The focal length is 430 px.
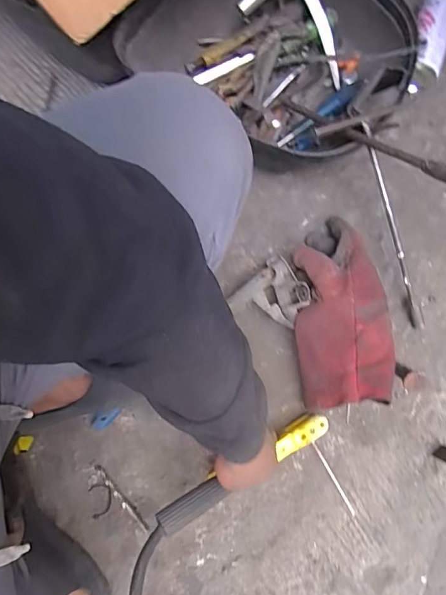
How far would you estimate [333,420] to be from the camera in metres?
0.608

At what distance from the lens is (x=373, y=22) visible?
2.376 feet

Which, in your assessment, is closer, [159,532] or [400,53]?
[159,532]

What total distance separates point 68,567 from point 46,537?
0.053 metres

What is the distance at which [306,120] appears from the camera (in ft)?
2.297

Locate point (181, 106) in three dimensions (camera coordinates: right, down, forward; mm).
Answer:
(-26, -134, 325)

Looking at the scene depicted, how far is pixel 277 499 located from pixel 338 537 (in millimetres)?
97

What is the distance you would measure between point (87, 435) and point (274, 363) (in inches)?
11.84

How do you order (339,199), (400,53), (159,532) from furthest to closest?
(339,199)
(400,53)
(159,532)

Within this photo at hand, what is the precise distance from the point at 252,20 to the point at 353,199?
35.6cm

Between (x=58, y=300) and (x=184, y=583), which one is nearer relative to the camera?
(x=58, y=300)

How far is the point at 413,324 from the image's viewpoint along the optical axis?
0.634m

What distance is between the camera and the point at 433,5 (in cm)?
72.9

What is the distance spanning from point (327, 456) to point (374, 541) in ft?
0.420

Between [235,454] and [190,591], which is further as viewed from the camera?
[190,591]

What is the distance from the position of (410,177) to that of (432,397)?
370 millimetres

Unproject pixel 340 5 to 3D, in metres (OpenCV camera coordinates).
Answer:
(0.204, -0.484, 0.742)

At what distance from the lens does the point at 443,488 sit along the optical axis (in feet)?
1.805

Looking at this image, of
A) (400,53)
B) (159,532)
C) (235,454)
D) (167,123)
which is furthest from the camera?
(400,53)

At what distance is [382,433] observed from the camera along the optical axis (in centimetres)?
59.1

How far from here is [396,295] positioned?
0.661 meters

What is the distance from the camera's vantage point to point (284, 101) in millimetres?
720

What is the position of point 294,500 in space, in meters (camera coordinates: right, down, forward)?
(0.104, 0.290, 0.578)
